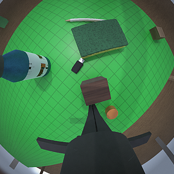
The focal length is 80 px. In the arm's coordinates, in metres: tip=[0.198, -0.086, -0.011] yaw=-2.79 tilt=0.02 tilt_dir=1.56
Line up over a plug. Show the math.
Plug: at (78, 65)
Spot straight below the gripper: (91, 102)
Gap right in the picture ≈ -0.027 m
Gap up in the picture ≈ 0.086 m
Picture right, in the arm's axes = (cos(yaw), sin(yaw)) = (cos(-2.79), sin(-2.79)) = (-0.939, -0.344)
Picture up, in the arm's axes = (-sin(yaw), cos(yaw)) = (0.344, -0.939)
Move = gap right · picture right + gap up · picture up = -0.027 · (-0.939, -0.344) + 0.086 · (0.344, -0.939) = (0.055, -0.071) m
Target = tip + move = (0.198, -0.086) + (0.055, -0.071) = (0.253, -0.157) m
Distance to move = √(0.055² + (-0.071)²) = 0.090 m
Already lined up (within 0.02 m)? 0.090 ≥ 0.02, so no
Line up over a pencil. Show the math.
Pencil: at (84, 20)
Spot straight below the gripper: (91, 102)
Gap right in the picture ≈ -0.012 m
Gap up in the picture ≈ 0.200 m
Picture right, in the arm's axes = (cos(yaw), sin(yaw)) = (cos(-2.79), sin(-2.79)) = (-0.939, -0.344)
Picture up, in the arm's axes = (-sin(yaw), cos(yaw)) = (0.344, -0.939)
Move = gap right · picture right + gap up · picture up = -0.012 · (-0.939, -0.344) + 0.200 · (0.344, -0.939) = (0.080, -0.184) m
Target = tip + move = (0.198, -0.086) + (0.080, -0.184) = (0.278, -0.270) m
Distance to move = √(0.080² + (-0.184)²) = 0.201 m
Already lined up (within 0.02 m)? 0.201 ≥ 0.02, so no
